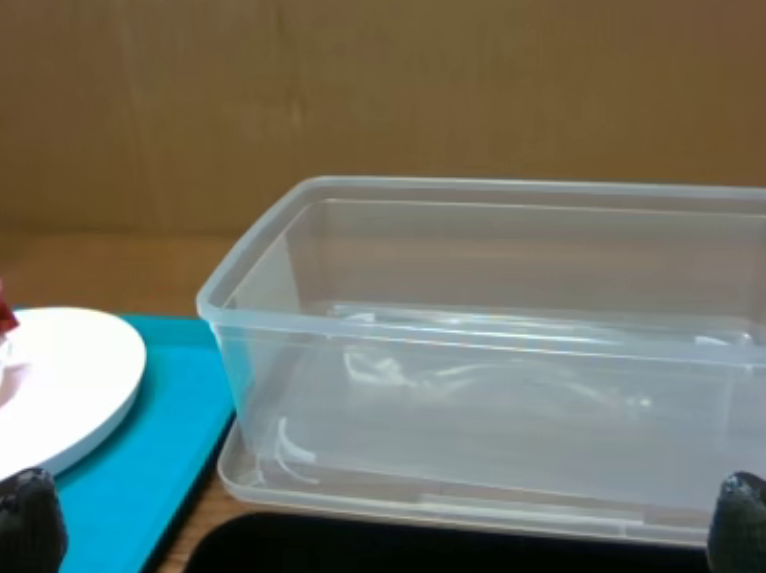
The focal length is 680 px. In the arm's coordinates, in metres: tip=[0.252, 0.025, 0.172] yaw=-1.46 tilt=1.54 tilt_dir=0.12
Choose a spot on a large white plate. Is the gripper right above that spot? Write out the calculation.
Large white plate: at (61, 406)
Where the gripper would land: below the image
Offset right in the image ≈ -0.206 m
Offset up in the image ≈ 0.255 m
Image right, in the arm's axes = (cos(yaw), sin(yaw)) = (cos(-1.46), sin(-1.46)) = (0.111, -0.994)
Image up, in the arm's axes = (-sin(yaw), cos(yaw)) = (0.994, 0.111)
Move = offset right × image right + offset up × image up = -0.206 × (0.111, -0.994) + 0.255 × (0.994, 0.111) = (0.231, 0.233) m
New position = tip + move = (0.252, 0.025) + (0.231, 0.233) = (0.483, 0.258) m
Distance to move = √(0.231² + 0.233²) = 0.328 m
Lined up (within 0.02 m)? 0.328 ≥ 0.02, so no
